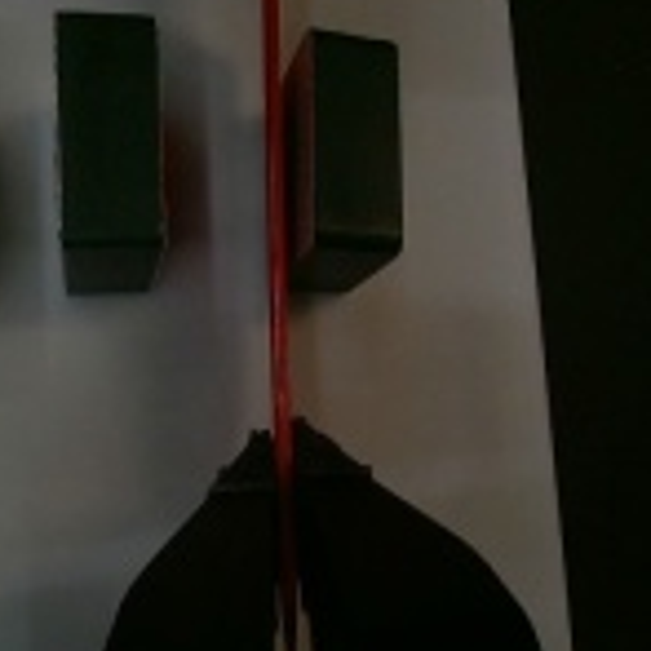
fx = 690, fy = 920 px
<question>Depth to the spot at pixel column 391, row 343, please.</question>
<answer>~16.7 cm</answer>
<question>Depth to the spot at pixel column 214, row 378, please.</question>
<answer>~15.5 cm</answer>
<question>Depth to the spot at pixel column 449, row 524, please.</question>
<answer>~16.6 cm</answer>
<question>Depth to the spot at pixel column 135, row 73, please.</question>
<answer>~11.8 cm</answer>
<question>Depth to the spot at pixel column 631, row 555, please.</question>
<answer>~17.8 cm</answer>
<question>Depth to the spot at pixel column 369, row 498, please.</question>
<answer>~10.6 cm</answer>
